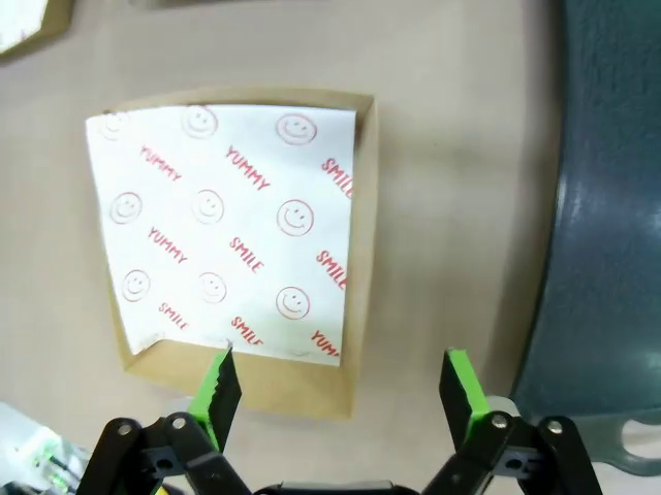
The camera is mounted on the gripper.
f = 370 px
Prompt: Tell me if the spot at pixel 397,187 is farther away than the spot at pixel 458,357. True or false?
Response: true

Prompt: Tell me how far into the scene the spot at pixel 310,424 sits, measured from the camera. Answer in a sentence.
Response: The picture puts the spot at pixel 310,424 at a depth of 208 millimeters.

Prompt: Between the spot at pixel 646,195 and the spot at pixel 11,310, which is at greater depth? Answer in a sentence.
Response: Comparing the spot at pixel 646,195 with the spot at pixel 11,310, the object at greater depth is the spot at pixel 11,310.

Prompt: distance from camera to the spot at pixel 312,262? Answer in a sentence.
Response: The distance between the lens and the spot at pixel 312,262 is 184 millimeters.

Prompt: How much distance separates the camera from the spot at pixel 129,77? Answer in a sentence.
Response: The estimated depth of the spot at pixel 129,77 from the camera is 174 millimeters.

